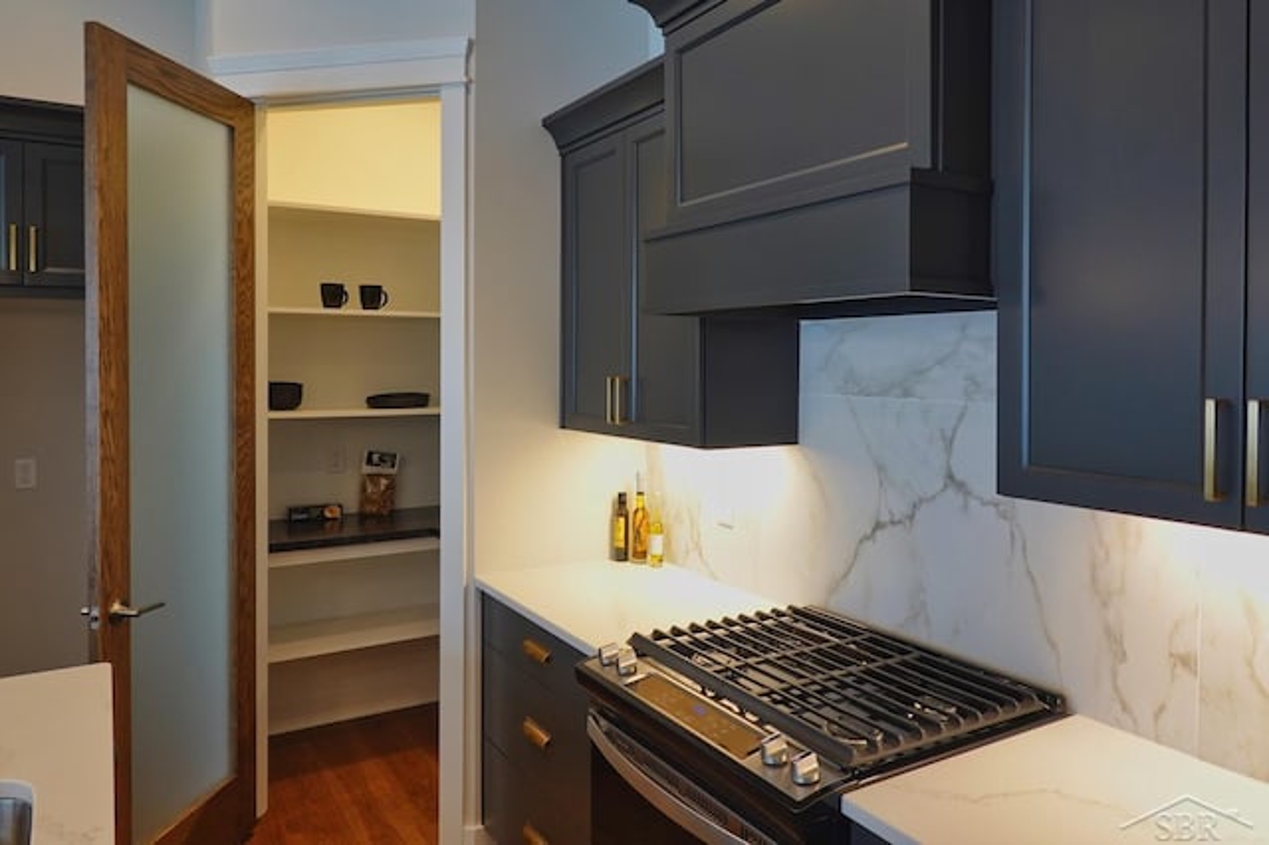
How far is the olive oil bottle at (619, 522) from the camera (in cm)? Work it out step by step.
Edges: (620, 491), (619, 561)
Physical size ≈ 22.7 cm
Size in pixels = √((620 − 619)² + (561 − 491)²) = 70 px
Focal length ≈ 880 px
Depth = focal length × physical size ÷ size in pixels = 880 × 22.7 ÷ 70 = 285.4 cm
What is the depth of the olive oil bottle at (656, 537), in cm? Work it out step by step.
Edges: (656, 499), (652, 566)
Physical size ≈ 21.4 cm
Size in pixels = √((656 − 652)² + (566 − 499)²) = 67 px
Depth = focal length × physical size ÷ size in pixels = 880 × 21.4 ÷ 67 = 281.1 cm
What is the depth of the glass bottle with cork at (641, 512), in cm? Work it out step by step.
Edges: (642, 474), (636, 562)
Physical size ≈ 28.1 cm
Size in pixels = √((642 − 636)² + (562 − 474)²) = 88 px
Depth = focal length × physical size ÷ size in pixels = 880 × 28.1 ÷ 88 = 281.0 cm
